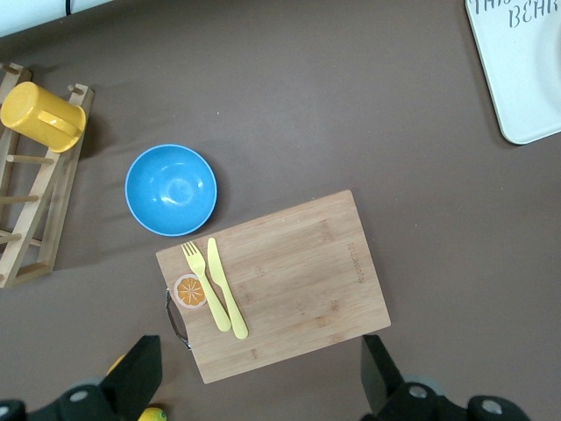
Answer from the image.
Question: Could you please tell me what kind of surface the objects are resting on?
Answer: A plain grey surface

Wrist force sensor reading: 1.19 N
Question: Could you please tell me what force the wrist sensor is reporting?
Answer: The wrist force sensor is reporting 1.19 N.

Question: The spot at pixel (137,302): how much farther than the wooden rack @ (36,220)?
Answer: 80 mm

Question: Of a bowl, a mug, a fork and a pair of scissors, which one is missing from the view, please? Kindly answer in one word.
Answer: Scissors

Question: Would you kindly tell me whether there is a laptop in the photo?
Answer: No, there is no laptop in the photo.

